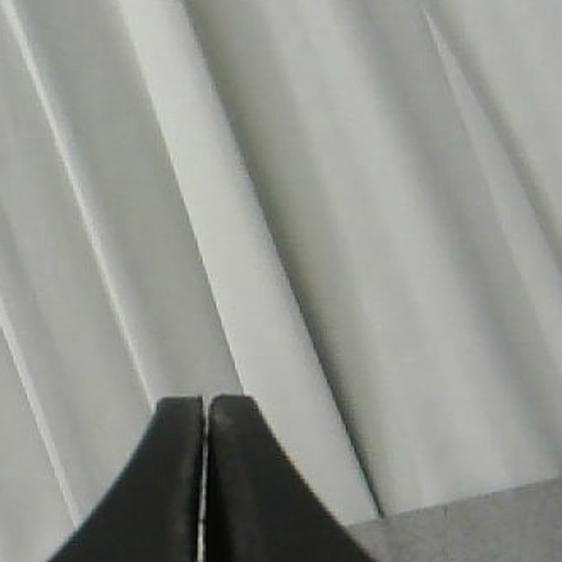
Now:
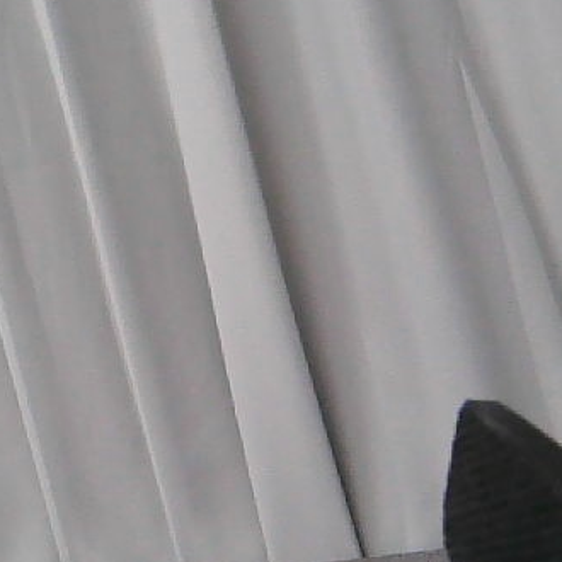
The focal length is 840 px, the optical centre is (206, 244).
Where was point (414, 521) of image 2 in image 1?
[428, 477]
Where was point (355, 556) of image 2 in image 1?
[373, 516]
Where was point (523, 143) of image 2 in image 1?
[495, 85]
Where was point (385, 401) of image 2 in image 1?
[388, 359]
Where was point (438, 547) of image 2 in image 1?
[455, 499]
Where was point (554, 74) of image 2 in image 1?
[518, 11]
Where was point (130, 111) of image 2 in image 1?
[107, 97]
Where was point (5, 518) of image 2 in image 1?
[26, 516]
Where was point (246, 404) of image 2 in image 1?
[250, 376]
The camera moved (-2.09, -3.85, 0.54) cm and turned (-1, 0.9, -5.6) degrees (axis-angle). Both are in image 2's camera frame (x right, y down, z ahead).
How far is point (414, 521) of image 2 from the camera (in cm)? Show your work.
Match in image 1: (428, 477)
Lens distortion: small
With the camera's turn undone = (428, 477) rotated by (1, -0.9, 5.6) degrees = (390, 480)
Parallax in y = 480 − 521 = -41 px
Pixels from centre = 480 − 244 = 236 px
Depth = (focal length × move down − pixels from centre × move ahead) / parallax = (840 × (-3.85) − 236 × 0.54) / (-41) = (-3234 − 127.44) / (-41) = -3361.44 / (-41) = 82.0 cm
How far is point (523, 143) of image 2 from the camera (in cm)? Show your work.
Match in image 1: (495, 85)
Lens distortion: small
With the camera's turn undone = (495, 85) rotated by (1, -0.9, 5.6) degrees = (496, 99)
Parallax in y = 99 − 143 = -44 px
Pixels from centre = 99 − 244 = -145 px
Depth = (focal length × move down − pixels from centre × move ahead) / parallax = (840 × (-3.85) − (-145) × 0.54) / (-44) = (-3234 − (-78.3)) / (-44) = -3155.7 / (-44) = 71.7 cm
